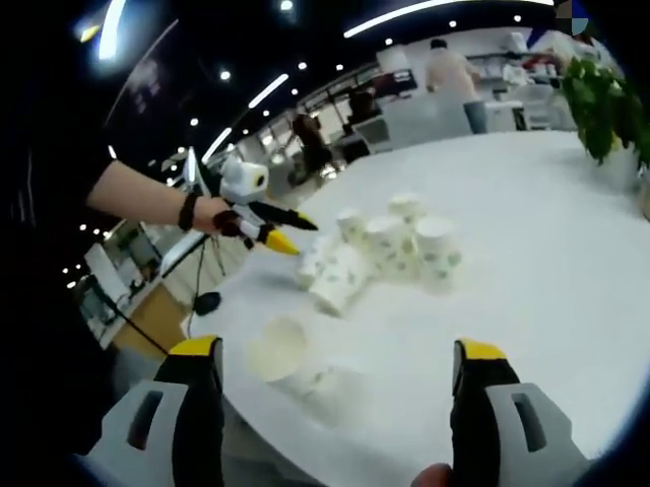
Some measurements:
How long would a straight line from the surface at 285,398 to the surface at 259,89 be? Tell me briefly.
roughly 204.4 inches
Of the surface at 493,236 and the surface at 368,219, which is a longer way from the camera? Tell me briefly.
I'd go with the surface at 368,219.
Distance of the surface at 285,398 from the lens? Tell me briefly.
Its depth is about 8.1 inches.
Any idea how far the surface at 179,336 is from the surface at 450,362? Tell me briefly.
~82.9 inches
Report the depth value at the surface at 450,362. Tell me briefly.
I'd estimate 6.6 inches.
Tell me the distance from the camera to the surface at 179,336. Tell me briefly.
56.7 inches.
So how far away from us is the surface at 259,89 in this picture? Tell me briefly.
The camera is 139.9 inches from the surface at 259,89.
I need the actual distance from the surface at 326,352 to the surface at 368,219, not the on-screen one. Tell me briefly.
~12.8 inches
